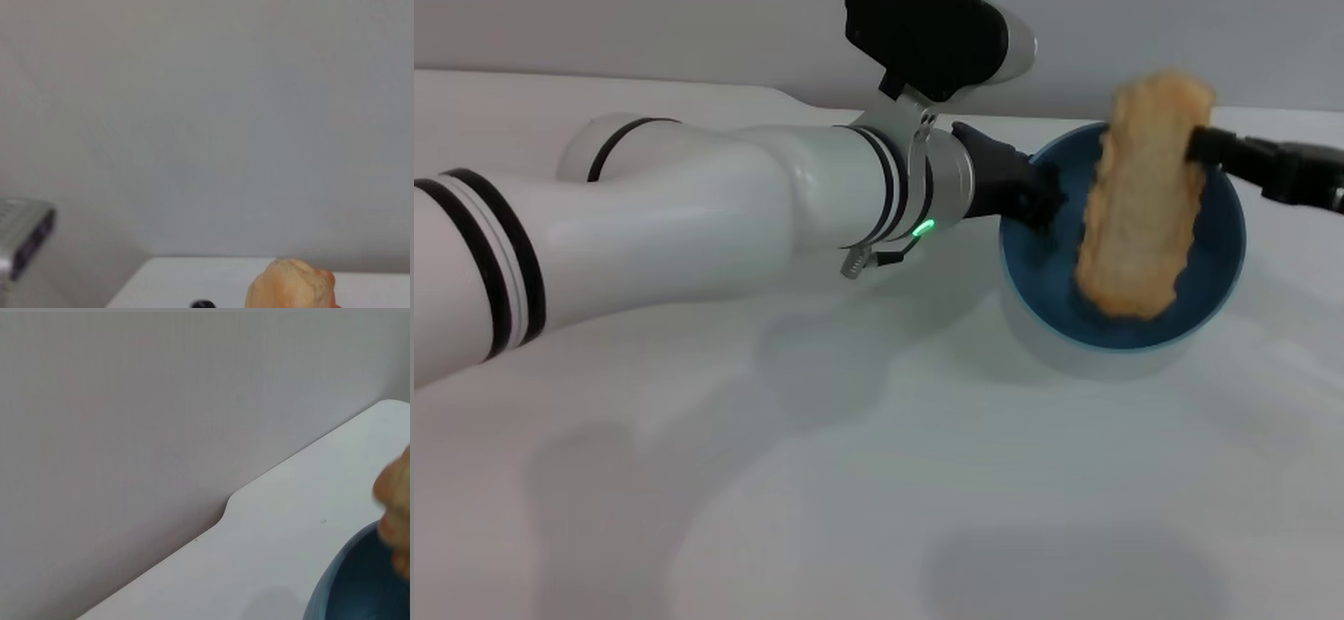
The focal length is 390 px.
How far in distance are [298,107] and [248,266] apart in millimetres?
321

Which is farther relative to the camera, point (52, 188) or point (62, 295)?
point (62, 295)

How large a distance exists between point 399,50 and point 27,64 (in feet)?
1.852

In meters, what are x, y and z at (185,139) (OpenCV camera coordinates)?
(-0.033, -0.022, 0.534)

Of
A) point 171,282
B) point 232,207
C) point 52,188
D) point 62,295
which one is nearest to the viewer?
point 232,207

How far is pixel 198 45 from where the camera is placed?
0.424 m

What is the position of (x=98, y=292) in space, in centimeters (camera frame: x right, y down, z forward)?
(-33.6, 41.7, 118.3)

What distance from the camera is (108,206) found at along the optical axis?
80.3cm

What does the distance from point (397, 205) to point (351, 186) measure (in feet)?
0.159

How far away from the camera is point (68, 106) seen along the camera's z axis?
25.60 inches

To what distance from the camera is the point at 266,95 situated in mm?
413

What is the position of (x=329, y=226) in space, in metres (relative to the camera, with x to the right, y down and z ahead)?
(0.148, 0.089, 0.482)

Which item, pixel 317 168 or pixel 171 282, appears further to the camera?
pixel 171 282

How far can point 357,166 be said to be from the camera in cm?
40.4

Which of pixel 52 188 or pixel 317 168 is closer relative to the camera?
pixel 317 168

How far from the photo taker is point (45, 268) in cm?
136.5

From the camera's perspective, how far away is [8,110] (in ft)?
2.538

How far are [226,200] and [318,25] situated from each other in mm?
301

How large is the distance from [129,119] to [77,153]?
0.676ft

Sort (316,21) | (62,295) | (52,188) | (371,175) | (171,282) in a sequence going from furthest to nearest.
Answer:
1. (62,295)
2. (52,188)
3. (171,282)
4. (371,175)
5. (316,21)

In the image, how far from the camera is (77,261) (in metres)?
1.114

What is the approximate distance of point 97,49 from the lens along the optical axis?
525 millimetres

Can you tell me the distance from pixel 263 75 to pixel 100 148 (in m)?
0.379
